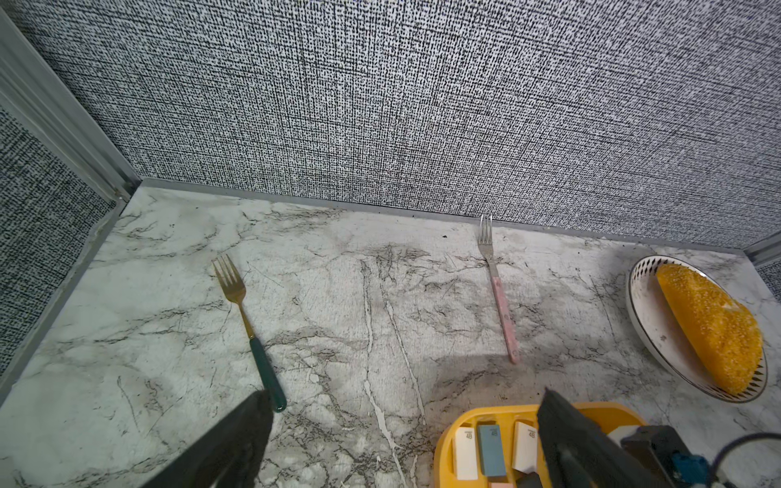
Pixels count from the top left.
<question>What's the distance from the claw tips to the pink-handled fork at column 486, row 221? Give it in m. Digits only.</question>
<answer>0.406</answer>
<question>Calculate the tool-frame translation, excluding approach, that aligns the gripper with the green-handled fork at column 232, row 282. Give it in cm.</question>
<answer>21.1 to the left / 10.3 down</answer>
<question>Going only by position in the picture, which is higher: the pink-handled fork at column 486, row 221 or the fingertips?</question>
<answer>the pink-handled fork at column 486, row 221</answer>
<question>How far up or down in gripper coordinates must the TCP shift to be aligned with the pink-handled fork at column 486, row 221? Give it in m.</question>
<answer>0.081 down</answer>
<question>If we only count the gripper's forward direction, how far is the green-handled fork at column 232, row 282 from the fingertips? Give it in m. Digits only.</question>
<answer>0.228</answer>
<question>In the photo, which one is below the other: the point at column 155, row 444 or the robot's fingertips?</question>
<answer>the point at column 155, row 444</answer>
